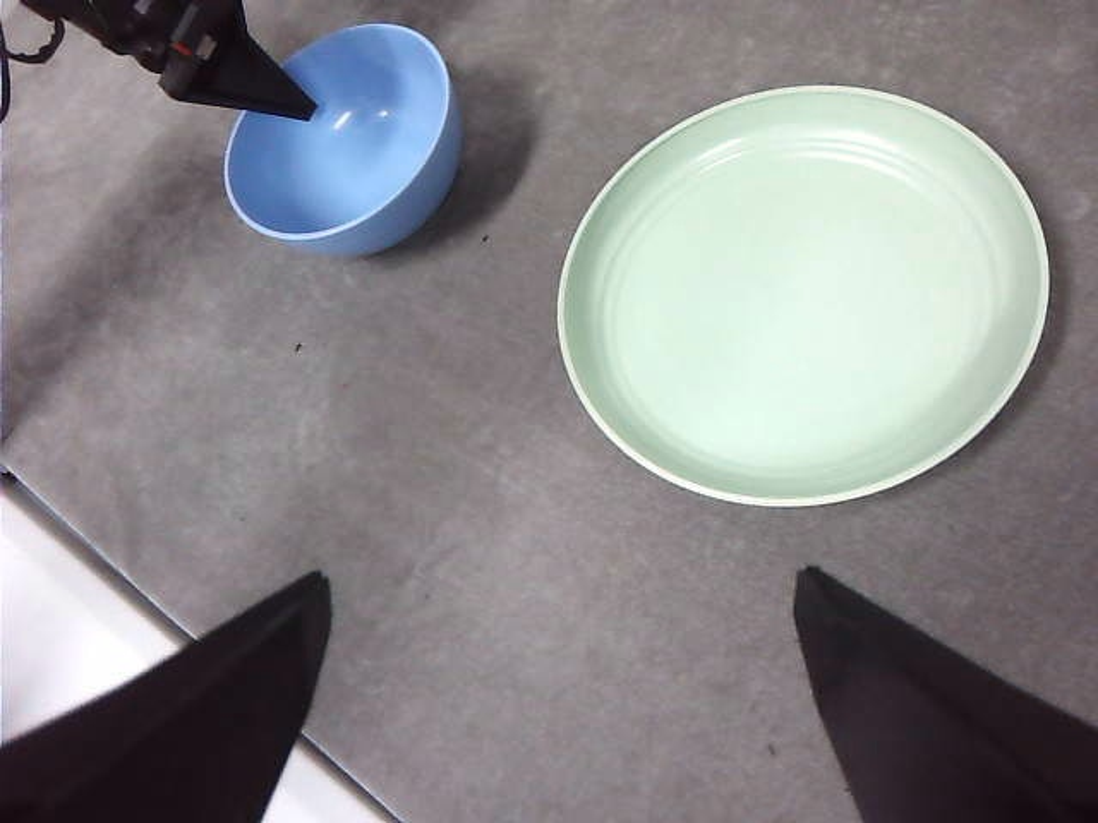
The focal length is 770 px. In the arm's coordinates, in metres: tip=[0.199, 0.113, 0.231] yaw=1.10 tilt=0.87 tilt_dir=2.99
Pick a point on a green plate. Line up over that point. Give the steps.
Green plate: at (807, 282)
Going straight down, the gripper lands at: (748, 705)
Offset right in the picture: about 0.045 m
Offset up in the picture: about 0.178 m
Picture right, in the arm's axes = (cos(yaw), sin(yaw)) = (cos(1.10), sin(1.10)) = (0.454, 0.891)
Picture up, in the arm's axes = (-sin(yaw), cos(yaw)) = (-0.891, 0.454)
Move = offset right * picture right + offset up * picture up = 0.045 * (0.454, 0.891) + 0.178 * (-0.891, 0.454) = (-0.138, 0.121) m
Target = tip + move = (0.199, 0.113) + (-0.138, 0.121) = (0.061, 0.234) m
Length of the move = sqrt((-0.138)^2 + 0.121^2) = 0.184 m
Lined up before the move (within 0.02 m)? 0.184 >= 0.02, so no
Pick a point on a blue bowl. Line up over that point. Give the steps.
Blue bowl: at (349, 180)
Going straight down, the gripper lands at: (748, 705)
Offset right in the picture: about -0.199 m
Offset up in the picture: about 0.292 m
Picture right, in the arm's axes = (cos(yaw), sin(yaw)) = (cos(1.10), sin(1.10)) = (0.454, 0.891)
Picture up, in the arm's axes = (-sin(yaw), cos(yaw)) = (-0.891, 0.454)
Move = offset right * picture right + offset up * picture up = -0.199 * (0.454, 0.891) + 0.292 * (-0.891, 0.454) = (-0.351, -0.045) m
Target = tip + move = (0.199, 0.113) + (-0.351, -0.045) = (-0.152, 0.068) m
Length of the move = sqrt((-0.351)^2 + (-0.045)^2) = 0.354 m
Lined up before the move (within 0.02 m)? 0.354 >= 0.02, so no
